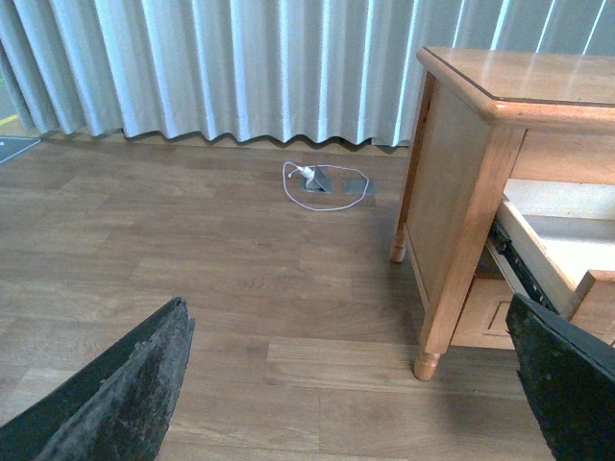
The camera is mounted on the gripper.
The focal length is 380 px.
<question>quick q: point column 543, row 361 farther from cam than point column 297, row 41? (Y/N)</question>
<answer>N</answer>
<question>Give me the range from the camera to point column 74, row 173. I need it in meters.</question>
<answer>1.40 meters</answer>
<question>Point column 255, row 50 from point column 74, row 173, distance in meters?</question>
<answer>0.82 meters</answer>
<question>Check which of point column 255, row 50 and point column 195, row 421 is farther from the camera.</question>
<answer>point column 255, row 50</answer>
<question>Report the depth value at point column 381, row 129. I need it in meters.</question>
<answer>1.63 meters</answer>
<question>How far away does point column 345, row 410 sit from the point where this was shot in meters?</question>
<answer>0.65 meters</answer>
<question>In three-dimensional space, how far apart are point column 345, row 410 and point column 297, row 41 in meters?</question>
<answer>1.30 meters</answer>
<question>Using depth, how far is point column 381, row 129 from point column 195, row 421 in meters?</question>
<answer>1.35 meters</answer>
